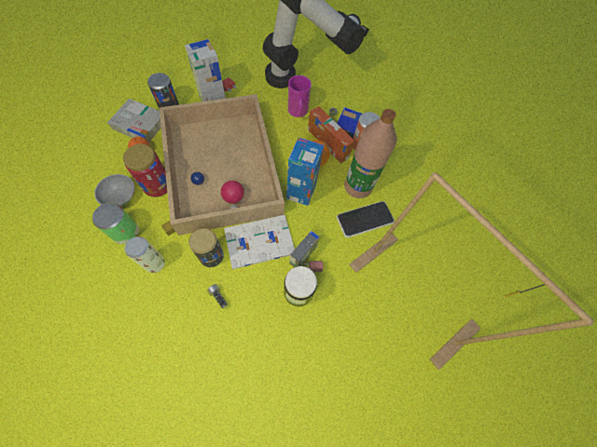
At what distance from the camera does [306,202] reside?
0.960m

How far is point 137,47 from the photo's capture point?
1.209 meters

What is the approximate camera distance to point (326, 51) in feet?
4.117

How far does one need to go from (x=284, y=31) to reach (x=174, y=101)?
0.407 metres

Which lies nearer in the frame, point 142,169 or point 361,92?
point 142,169

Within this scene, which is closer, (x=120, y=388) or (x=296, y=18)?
(x=120, y=388)

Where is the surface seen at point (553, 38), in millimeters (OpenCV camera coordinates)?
(1056, -766, 1363)

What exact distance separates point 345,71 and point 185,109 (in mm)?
599

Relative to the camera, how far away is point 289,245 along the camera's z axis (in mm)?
909

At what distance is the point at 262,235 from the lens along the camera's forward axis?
0.917 m

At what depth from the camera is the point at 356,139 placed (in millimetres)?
1021

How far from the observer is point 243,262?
2.894ft

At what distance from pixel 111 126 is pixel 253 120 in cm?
44.2

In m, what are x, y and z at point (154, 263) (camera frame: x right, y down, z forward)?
(-0.358, 0.098, 0.818)

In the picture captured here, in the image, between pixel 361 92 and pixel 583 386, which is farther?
pixel 361 92

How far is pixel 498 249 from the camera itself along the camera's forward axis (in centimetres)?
95.2

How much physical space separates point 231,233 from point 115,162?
43.7 cm
